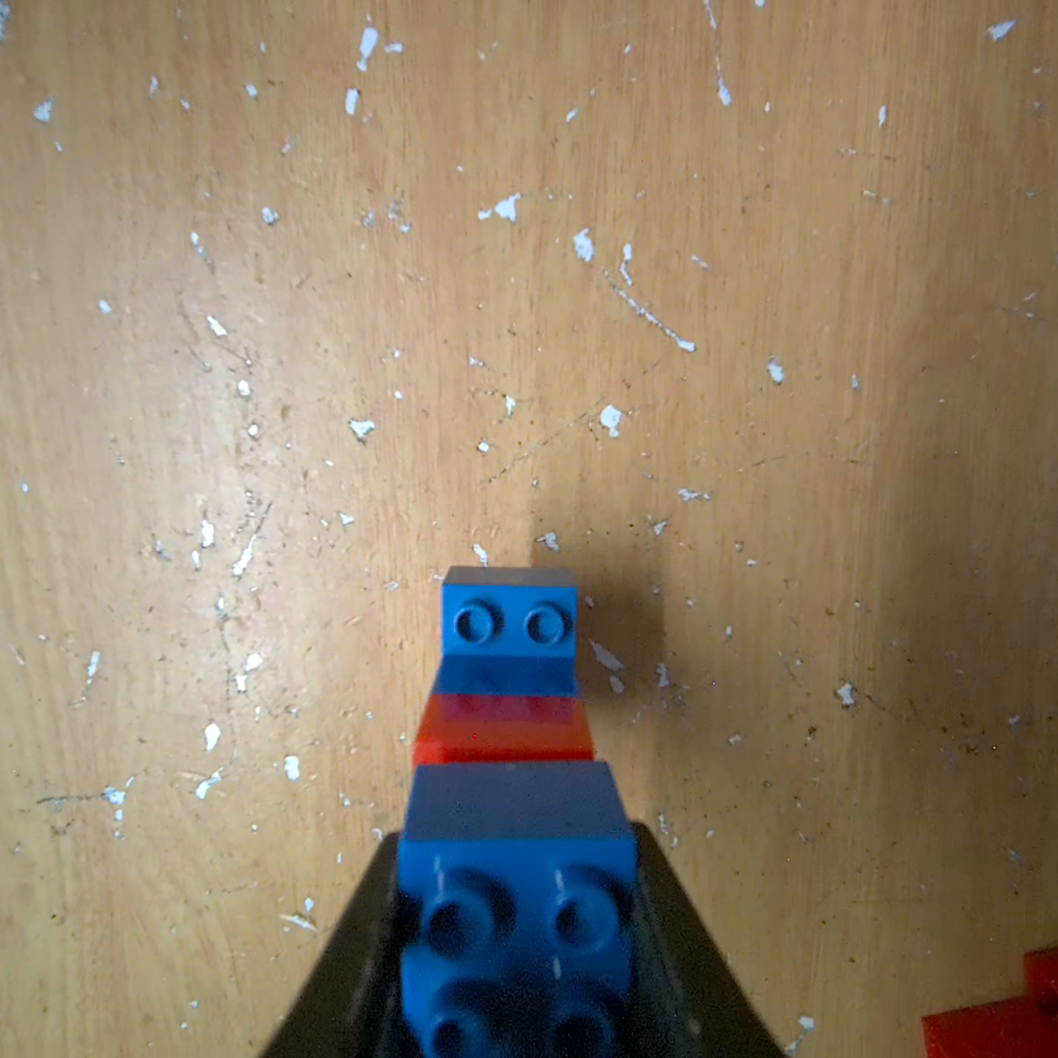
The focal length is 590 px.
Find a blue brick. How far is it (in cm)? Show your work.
Position in the image: (517, 857)
Edge pixels: (419, 912), (628, 906)
Size in the image = √((628 - 419)² + (912 - 906)²) = 209 px
Actual size ≈ 2.6 cm
Distance from the camera = focal length · actual size / size in the image = 590 · 2.6 / 209 = 7.3 cm
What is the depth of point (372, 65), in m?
0.172
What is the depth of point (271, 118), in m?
0.175
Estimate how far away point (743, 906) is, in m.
0.210
